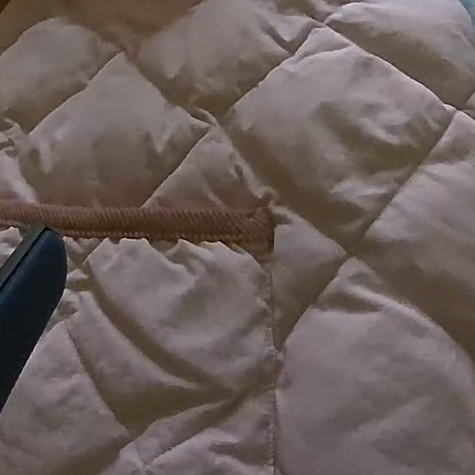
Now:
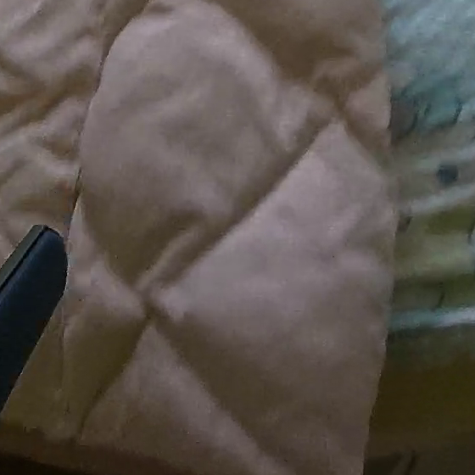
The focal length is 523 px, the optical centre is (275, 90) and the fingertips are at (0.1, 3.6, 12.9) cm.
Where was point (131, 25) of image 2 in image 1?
[310, 314]
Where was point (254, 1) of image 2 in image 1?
[450, 295]
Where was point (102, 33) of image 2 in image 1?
[273, 319]
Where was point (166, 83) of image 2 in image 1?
[376, 396]
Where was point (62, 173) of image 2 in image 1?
out of view
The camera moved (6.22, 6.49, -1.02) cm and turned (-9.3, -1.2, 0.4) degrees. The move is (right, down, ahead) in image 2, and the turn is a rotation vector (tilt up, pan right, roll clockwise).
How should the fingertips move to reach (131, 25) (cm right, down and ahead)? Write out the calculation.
Same point in image 1: (310, 314)
Lens distortion: too large to triangulate
Depth by eye ≈ 16.6 cm
Right of the camera = (x − centre x) × depth / focal length = (131 − 275) × 16.6 / 523 = -4.6 cm
Down from the camera = (y − centre y) × depth / focal length = (25 − 90) × 16.6 / 523 = -2.1 cm
From the fingertips = (right, down, depth) − fingertips = (-4.6, -2.1, 16.6) − (0.1, 3.6, 12.9) = (-4.7, -5.7, 3.7) cm
If I closed now, would that point be between the fingertips? no
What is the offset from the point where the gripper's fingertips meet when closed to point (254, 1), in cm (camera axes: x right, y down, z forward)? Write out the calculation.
Same point in image 1: (450, 295)
Lens distortion: too large to triangulate
Depth by eye ≈ 15.9 cm
Right of the camera = (x − centre x) × depth / focal length = (254 − 275) × 15.9 / 523 = -0.6 cm
Down from the camera = (y − centre y) × depth / focal length = (1 − 90) × 15.9 / 523 = -2.7 cm
From the fingertips = (right, down, depth) − fingertips = (-0.6, -2.7, 15.9) − (0.1, 3.6, 12.9) = (-0.7, -6.3, 3.0) cm
If I closed now, would that point be between the fingertips? no
